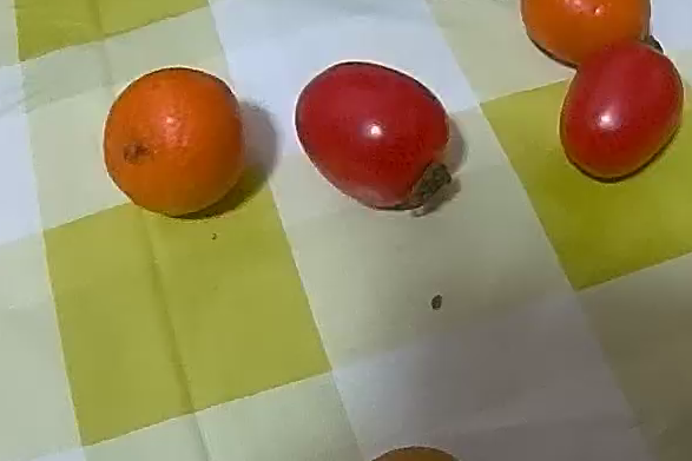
Which direction, left or right, in the image should the red tomato at [370, 127] be carried to place it onto the orange fruit at [175, 127]?
(A) left
(B) right
(A) left

Which way, right or left, should the view swing so the shot moves off the red tomato at [370, 127] and onto the orange fruit at [175, 127]?
(A) left
(B) right
(A) left

